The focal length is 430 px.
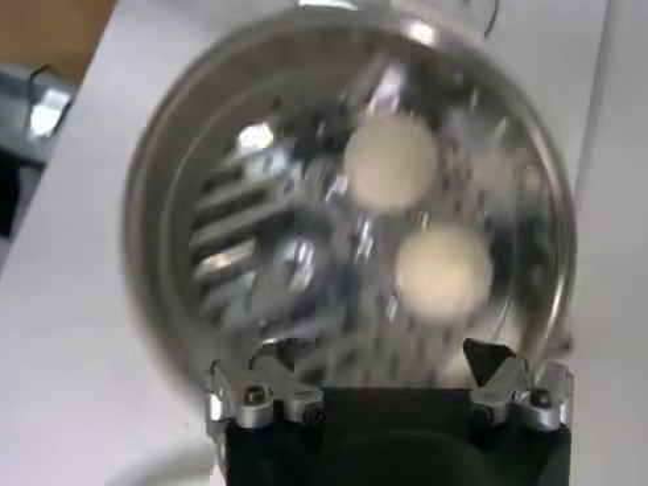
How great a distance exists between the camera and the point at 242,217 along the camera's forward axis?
339 mm

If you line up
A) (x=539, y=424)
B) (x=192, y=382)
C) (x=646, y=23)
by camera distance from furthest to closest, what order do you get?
(x=646, y=23) > (x=192, y=382) > (x=539, y=424)

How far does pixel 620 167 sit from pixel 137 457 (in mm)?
665

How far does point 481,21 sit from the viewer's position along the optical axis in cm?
55.7

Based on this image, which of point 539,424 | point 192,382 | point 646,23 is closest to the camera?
point 539,424

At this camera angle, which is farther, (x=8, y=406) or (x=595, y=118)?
(x=595, y=118)

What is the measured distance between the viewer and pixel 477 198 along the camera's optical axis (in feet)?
1.184

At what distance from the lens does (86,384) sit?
0.442 metres

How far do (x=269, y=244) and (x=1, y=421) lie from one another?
320mm

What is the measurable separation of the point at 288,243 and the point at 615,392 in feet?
1.489

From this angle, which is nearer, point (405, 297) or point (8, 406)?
point (405, 297)

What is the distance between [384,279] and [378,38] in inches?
7.19

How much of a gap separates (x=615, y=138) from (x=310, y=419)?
598mm

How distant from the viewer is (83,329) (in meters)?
0.449

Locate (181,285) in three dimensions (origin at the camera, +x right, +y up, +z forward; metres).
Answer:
(-0.101, -0.031, 0.318)

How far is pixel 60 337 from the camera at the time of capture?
0.446 m

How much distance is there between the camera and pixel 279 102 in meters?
0.355

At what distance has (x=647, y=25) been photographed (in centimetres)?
58.0

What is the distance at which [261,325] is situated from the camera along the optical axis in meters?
0.330

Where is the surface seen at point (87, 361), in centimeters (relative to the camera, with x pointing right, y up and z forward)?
(-23.2, -11.6, 44.5)

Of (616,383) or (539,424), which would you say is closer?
(539,424)

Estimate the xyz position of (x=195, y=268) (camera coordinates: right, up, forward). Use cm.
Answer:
(-9.4, -1.9, 32.9)

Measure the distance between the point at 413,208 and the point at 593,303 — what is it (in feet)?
1.061
